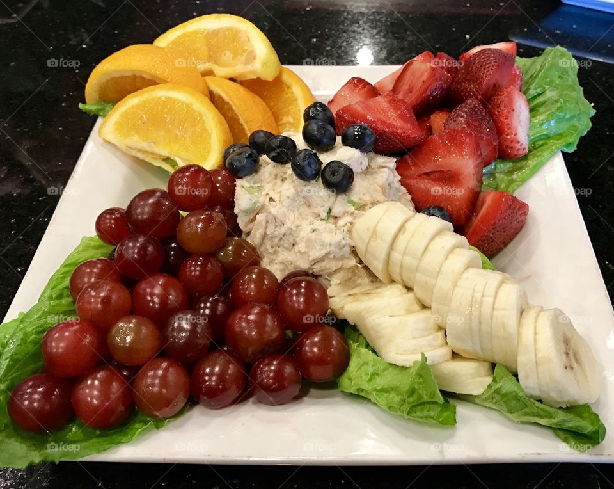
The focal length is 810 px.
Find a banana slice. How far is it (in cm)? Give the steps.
Pixel: (565, 361)
Edges: (547, 309), (577, 404)
Span in pixels = √((577 − 547)² + (404 − 309)²) = 100 px
True span ≈ 3.5 cm
Distance = focal length × true span ÷ span in pixels = 810 × 3.5 ÷ 100 = 28.4 cm
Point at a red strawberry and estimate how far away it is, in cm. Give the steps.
Pixel: (444, 173)
Edges: (442, 130), (454, 224)
Span in pixels = √((454 − 442)² + (224 − 130)²) = 95 px
True span ≈ 4.1 cm
Distance = focal length × true span ÷ span in pixels = 810 × 4.1 ÷ 95 = 35.0 cm
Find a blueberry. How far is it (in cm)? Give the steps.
Pixel: (359, 137)
Edges: (341, 132), (375, 142)
Span in pixels = √((375 − 341)² + (142 − 132)²) = 35 px
True span ≈ 1.4 cm
Distance = focal length × true span ÷ span in pixels = 810 × 1.4 ÷ 35 = 32.4 cm
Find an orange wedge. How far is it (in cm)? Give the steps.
Pixel: (169, 127)
Edges: (105, 118), (231, 137)
Span in pixels = √((231 − 105)² + (137 − 118)²) = 127 px
True span ≈ 5.7 cm
Distance = focal length × true span ÷ span in pixels = 810 × 5.7 ÷ 127 = 36.4 cm
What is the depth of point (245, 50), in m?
0.393
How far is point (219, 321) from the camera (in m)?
0.307
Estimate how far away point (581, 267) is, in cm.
32.6
